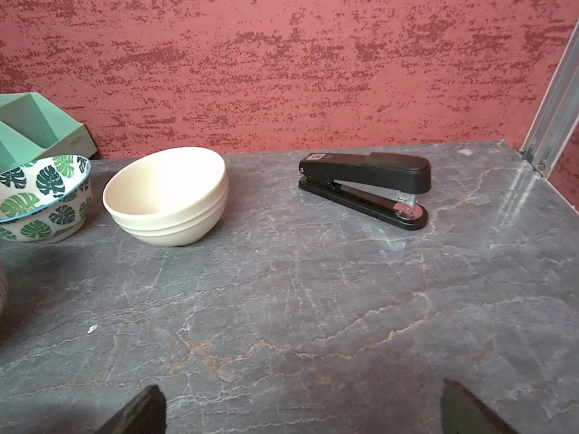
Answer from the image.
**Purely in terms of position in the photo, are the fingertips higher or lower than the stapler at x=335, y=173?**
lower

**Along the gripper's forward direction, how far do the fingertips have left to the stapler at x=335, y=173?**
9.8 in

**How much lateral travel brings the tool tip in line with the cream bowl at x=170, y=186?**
left 5.7 in

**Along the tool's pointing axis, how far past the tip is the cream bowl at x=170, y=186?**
9.8 in

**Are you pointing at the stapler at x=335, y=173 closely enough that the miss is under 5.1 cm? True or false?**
true

